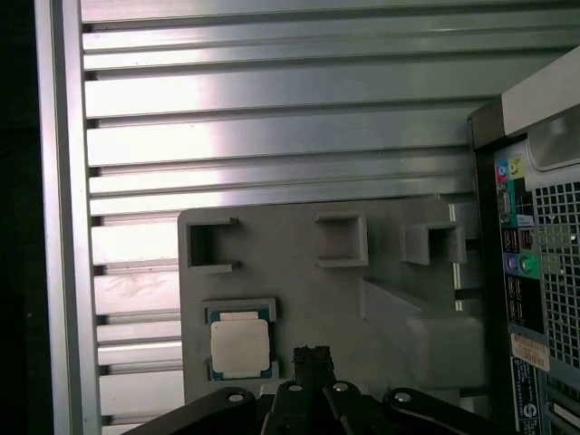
Query: which is deeper the cpu at (241, 348) or pixel (27, 179)
Format: JSON
Result: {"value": "pixel (27, 179)"}
Query: I need to know which of pixel (283, 335) and pixel (24, 253) is farther from the camera. Format: JSON
Result: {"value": "pixel (24, 253)"}
Query: Of pixel (555, 104) and pixel (438, 98), which one is farther from the camera? Format: JSON
Result: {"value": "pixel (438, 98)"}
